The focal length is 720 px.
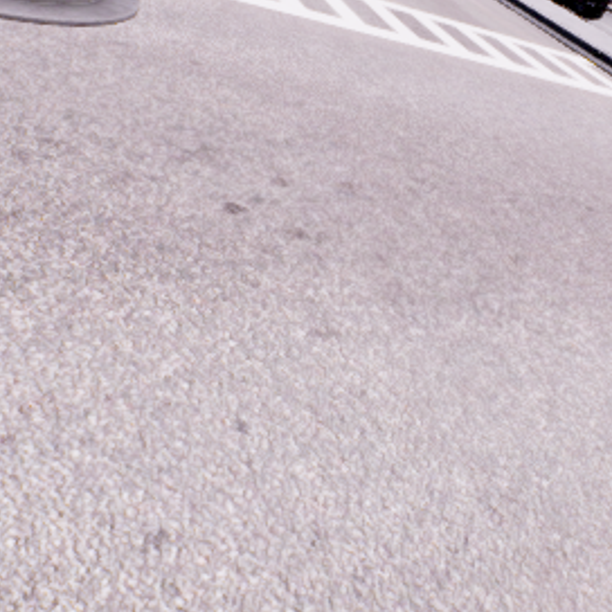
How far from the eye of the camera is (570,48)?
16.1 metres

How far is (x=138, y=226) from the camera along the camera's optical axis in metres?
4.91

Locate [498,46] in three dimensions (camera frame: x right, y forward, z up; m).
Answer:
(3.81, 13.45, 5.21)

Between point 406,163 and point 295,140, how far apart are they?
113 centimetres

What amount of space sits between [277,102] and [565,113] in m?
5.59

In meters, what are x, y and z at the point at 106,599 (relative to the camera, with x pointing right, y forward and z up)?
(-0.64, 3.03, -0.97)

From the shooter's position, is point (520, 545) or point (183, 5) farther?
point (183, 5)

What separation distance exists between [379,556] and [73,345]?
178cm

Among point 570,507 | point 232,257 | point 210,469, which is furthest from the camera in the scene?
point 232,257

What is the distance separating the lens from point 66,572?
3074 mm

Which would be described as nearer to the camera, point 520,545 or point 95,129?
point 520,545

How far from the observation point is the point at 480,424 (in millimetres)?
4233

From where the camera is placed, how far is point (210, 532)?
131 inches

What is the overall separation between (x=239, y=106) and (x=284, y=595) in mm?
4852

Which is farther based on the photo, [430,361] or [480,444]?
[430,361]

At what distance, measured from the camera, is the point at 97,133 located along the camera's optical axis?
226 inches

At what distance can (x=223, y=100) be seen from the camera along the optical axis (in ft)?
22.9

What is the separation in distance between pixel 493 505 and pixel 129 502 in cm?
169

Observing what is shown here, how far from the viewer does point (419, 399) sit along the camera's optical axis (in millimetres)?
4270

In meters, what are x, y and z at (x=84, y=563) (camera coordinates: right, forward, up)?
(-0.75, 3.11, -0.87)

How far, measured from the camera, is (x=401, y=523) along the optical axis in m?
3.57

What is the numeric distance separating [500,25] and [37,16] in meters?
11.6

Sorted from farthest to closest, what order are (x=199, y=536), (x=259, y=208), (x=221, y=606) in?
(x=259, y=208) > (x=199, y=536) > (x=221, y=606)
